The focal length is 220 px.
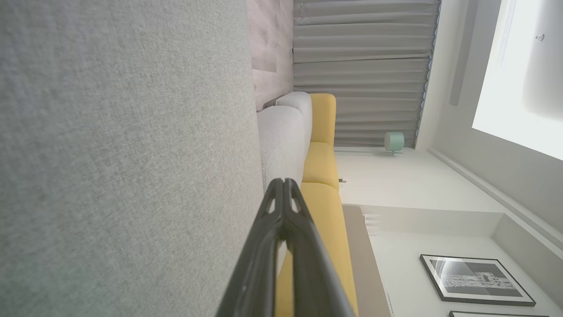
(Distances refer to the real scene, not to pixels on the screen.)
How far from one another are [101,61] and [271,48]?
208.7 cm

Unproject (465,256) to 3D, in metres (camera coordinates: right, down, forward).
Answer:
(1.534, 0.739, 1.723)

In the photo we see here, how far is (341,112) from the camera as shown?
3.530 m

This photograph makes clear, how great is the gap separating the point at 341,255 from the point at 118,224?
1089 mm

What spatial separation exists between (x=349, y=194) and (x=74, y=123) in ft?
7.377

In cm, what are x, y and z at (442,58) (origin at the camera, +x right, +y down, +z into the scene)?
(229.9, -156.2, 297.3)

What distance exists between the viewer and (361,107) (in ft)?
11.321

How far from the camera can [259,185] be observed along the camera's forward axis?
381mm

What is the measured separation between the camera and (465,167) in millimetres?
2668

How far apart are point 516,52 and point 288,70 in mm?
2431

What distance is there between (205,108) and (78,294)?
0.495 feet

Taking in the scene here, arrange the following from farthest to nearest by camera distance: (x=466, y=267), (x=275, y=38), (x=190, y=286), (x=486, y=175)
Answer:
(x=486, y=175) > (x=275, y=38) > (x=466, y=267) > (x=190, y=286)

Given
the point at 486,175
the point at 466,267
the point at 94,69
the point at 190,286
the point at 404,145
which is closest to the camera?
the point at 94,69

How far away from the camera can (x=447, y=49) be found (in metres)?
2.919

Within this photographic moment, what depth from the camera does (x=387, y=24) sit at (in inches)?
117.70

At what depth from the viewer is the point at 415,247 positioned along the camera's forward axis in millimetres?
1846

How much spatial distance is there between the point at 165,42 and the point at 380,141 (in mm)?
3902

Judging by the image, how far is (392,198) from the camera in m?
2.095

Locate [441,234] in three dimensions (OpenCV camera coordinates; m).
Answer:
(1.508, 0.624, 1.977)

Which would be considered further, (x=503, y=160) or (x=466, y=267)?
(x=503, y=160)

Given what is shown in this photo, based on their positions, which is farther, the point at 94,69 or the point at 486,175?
the point at 486,175

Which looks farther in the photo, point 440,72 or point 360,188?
point 440,72

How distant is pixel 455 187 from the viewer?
225.8cm
